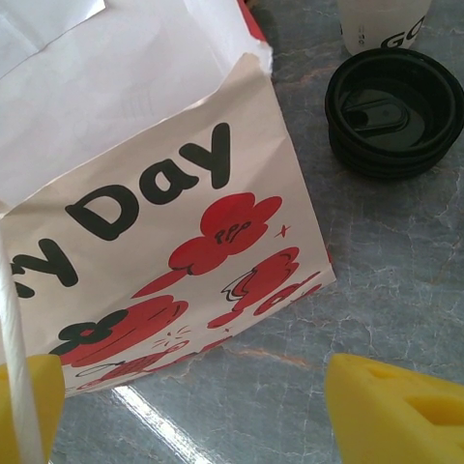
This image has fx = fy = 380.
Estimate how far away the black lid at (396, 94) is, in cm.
26.8
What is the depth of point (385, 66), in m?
0.274
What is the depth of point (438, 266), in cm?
27.5
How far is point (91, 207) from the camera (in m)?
0.086
